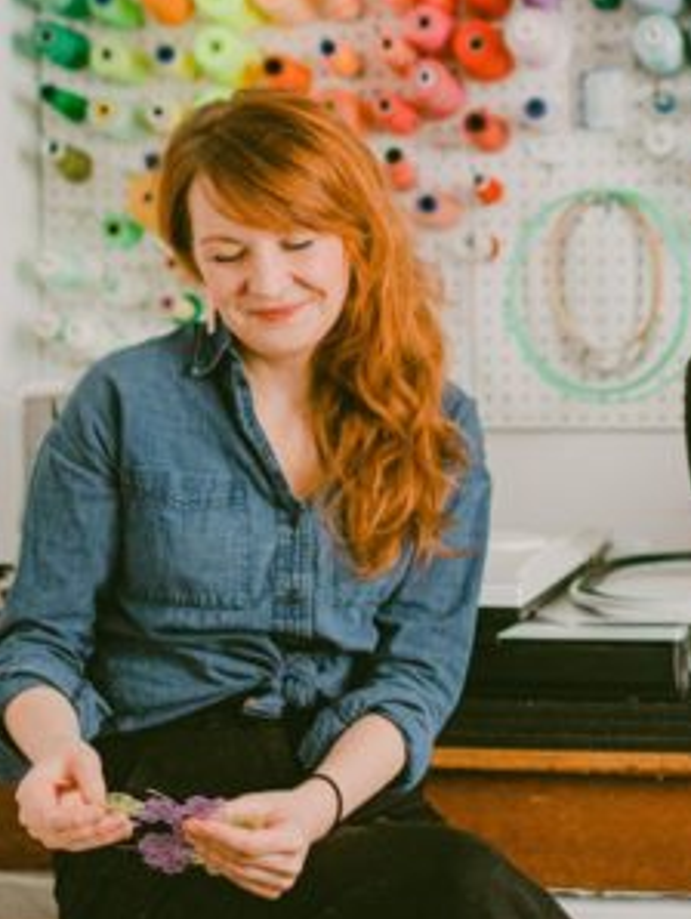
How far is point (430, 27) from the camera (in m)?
2.400
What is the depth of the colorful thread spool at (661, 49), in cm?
234.4
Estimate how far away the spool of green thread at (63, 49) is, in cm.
246.5
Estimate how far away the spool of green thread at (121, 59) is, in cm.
247.9
